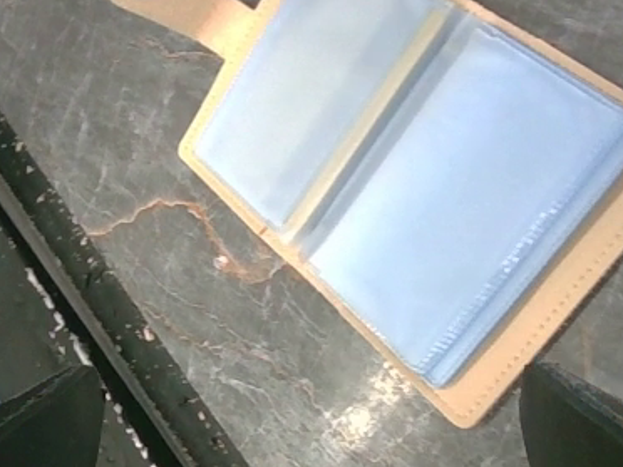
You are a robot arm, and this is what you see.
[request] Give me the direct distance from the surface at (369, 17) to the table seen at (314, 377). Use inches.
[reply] My estimate is 4.8 inches.
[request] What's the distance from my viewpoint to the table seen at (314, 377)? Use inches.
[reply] The camera is 9.7 inches from the table seen at (314, 377).
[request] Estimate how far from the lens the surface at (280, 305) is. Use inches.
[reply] The camera is 10.2 inches from the surface at (280, 305).
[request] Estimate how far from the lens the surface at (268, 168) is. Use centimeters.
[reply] 25.9 centimeters, roughly.
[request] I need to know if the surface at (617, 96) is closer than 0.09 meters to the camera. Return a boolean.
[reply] False
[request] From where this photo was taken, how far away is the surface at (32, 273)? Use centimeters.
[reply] Somewhere near 33.5 centimeters.
